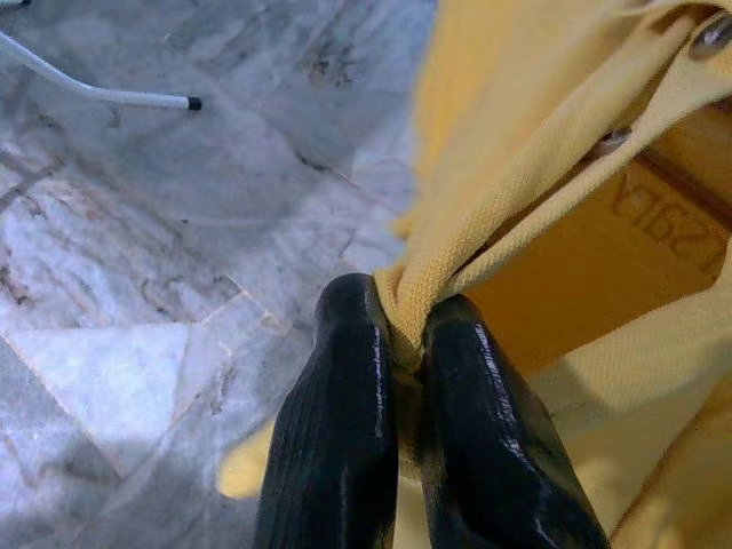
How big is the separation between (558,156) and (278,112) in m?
1.023

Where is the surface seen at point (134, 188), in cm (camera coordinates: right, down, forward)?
(-45.7, -16.3, 89.5)

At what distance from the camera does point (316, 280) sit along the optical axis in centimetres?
83.7

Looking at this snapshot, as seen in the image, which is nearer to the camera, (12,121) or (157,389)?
(157,389)

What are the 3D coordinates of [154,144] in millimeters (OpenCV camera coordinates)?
(-442, -262, 950)

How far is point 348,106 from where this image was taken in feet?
3.475

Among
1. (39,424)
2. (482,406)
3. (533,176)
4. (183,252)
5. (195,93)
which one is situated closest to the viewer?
(482,406)

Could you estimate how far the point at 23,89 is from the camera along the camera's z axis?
0.986m

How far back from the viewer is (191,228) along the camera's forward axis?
864 millimetres

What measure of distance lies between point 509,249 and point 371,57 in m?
1.198

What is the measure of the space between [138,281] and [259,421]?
1.070 feet

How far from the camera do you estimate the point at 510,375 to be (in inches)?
2.59

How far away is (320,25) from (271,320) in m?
0.830

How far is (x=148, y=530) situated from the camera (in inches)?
24.76

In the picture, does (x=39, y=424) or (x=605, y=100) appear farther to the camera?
(x=39, y=424)

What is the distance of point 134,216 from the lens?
86.4 cm

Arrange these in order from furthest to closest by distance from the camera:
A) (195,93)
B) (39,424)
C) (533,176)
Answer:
(195,93), (39,424), (533,176)

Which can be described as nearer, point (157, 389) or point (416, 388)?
point (416, 388)

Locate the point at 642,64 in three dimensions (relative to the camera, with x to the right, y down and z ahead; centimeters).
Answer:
(5.7, -4.4, 9.7)

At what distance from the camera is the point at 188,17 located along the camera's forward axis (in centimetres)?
116.1

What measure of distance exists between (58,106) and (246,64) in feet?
1.337

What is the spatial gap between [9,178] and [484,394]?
109.2 centimetres

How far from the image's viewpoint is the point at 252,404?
0.721 meters
